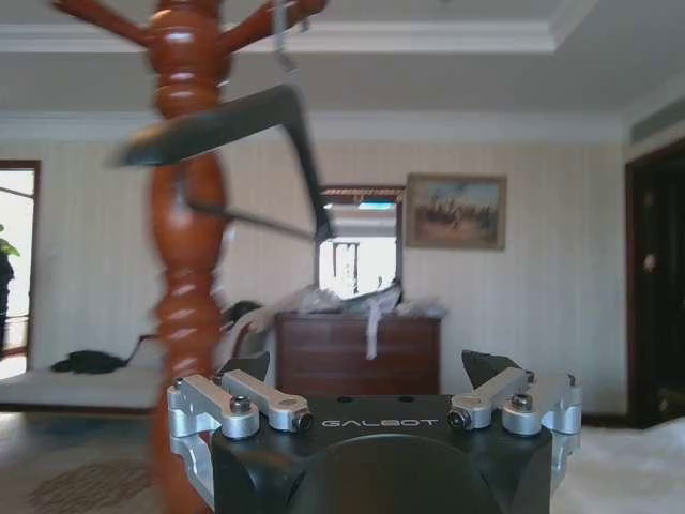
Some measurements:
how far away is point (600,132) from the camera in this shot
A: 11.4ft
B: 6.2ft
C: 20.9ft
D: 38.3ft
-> A: 11.4ft
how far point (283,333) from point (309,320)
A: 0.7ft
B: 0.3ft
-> A: 0.7ft
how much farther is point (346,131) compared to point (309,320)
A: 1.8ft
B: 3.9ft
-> A: 1.8ft
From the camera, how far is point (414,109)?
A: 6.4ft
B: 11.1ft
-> B: 11.1ft
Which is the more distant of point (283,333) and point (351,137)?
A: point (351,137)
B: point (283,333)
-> A: point (351,137)
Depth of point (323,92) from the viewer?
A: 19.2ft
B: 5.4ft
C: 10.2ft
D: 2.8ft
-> C: 10.2ft
